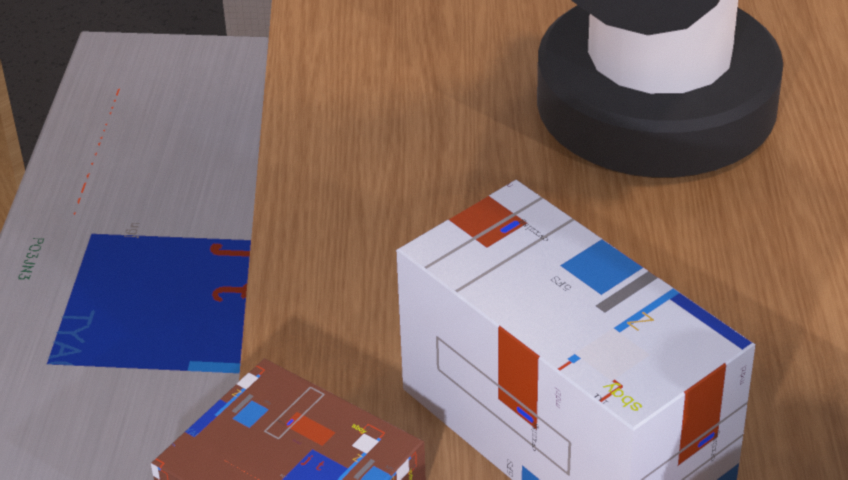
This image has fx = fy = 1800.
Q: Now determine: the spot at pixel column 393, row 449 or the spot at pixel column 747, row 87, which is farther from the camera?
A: The spot at pixel column 747, row 87
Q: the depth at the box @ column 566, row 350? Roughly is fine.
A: 0.67m
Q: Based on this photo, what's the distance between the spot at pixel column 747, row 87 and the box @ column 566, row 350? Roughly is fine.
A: 0.25m
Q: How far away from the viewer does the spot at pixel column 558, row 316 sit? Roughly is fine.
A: 0.69m
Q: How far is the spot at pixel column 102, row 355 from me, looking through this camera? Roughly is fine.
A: 0.79m
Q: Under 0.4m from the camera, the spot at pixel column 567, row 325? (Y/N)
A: N
